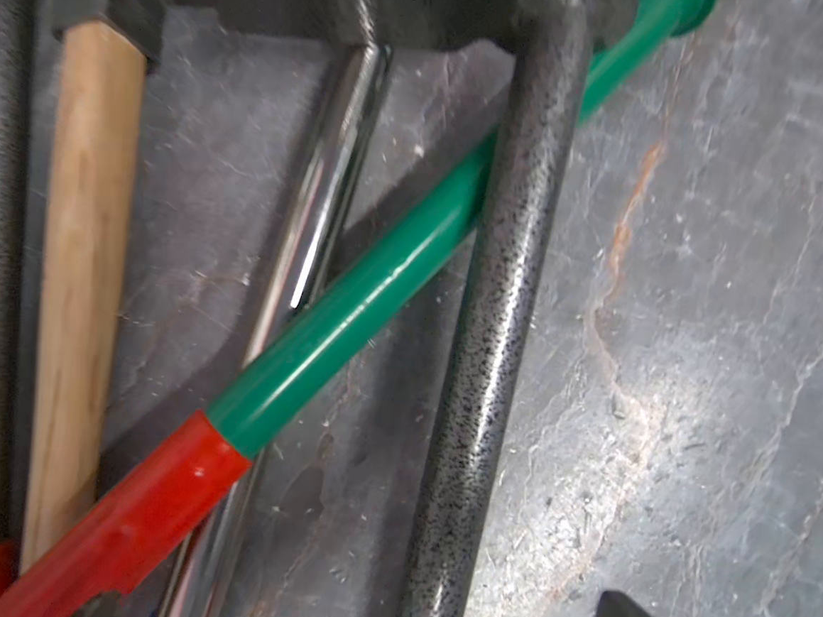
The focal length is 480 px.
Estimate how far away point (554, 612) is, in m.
0.18
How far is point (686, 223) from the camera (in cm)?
19.1
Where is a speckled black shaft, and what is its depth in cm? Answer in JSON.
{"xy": [544, 89], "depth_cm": 14.0}
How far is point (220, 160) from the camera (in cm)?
20.3
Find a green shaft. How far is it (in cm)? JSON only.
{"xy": [327, 334], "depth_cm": 15.1}
